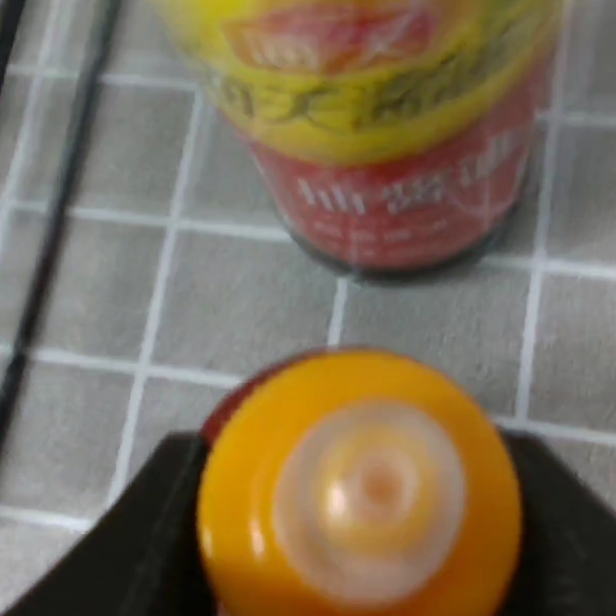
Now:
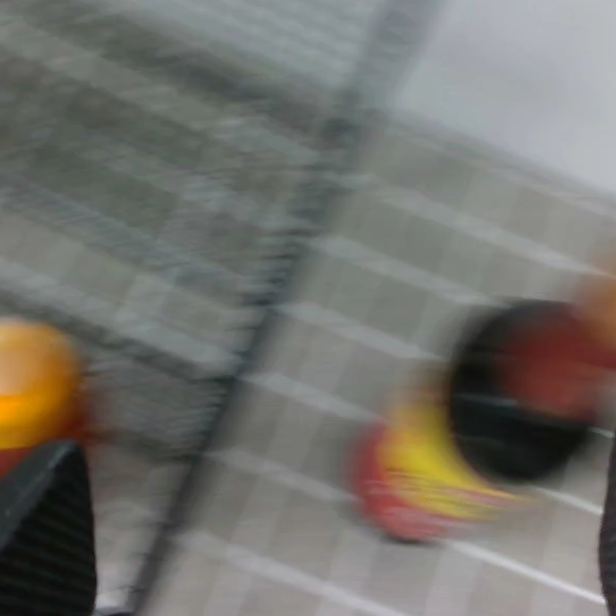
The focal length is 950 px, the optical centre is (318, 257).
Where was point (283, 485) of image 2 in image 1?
[166, 255]
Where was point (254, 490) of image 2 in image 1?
[119, 275]
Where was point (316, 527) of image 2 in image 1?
[230, 309]
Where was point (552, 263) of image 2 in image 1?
out of view
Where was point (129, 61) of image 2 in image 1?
out of view
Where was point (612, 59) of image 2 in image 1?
out of view
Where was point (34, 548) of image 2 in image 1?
on the gripper
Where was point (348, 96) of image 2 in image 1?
out of view
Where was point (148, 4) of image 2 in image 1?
out of view
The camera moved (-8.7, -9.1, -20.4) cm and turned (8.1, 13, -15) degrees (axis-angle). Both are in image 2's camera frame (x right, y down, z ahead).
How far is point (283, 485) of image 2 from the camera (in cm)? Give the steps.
Match in image 1: (166, 255)
Lens distortion: small
Corrected for the turn = (166, 255) rotated by (-8.1, -13, 15) degrees = (-79, 321)
Shift in x = -79 - 283 = -362 px
Pixels from centre = -79 - 318 = -397 px
Depth = (focal length * move right - pixels from centre * move ahead) / shift = (950 * (-8.7) - (-397) * (-20.4)) / (-362) = (-8265 - 8098.8) / (-362) = -16363.8 / (-362) = 45.2 cm
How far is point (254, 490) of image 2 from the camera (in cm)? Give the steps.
Match in image 1: (119, 275)
Lens distortion: small
Corrected for the turn = (119, 275) rotated by (-8.1, -13, 15) degrees = (-138, 329)
Shift in x = -138 - 254 = -392 px
Pixels from centre = -138 - 318 = -456 px
Depth = (focal length * move right - pixels from centre * move ahead) / shift = (950 * (-8.7) - (-456) * (-20.4)) / (-392) = (-8265 - 9302.4) / (-392) = -17567.4 / (-392) = 44.8 cm
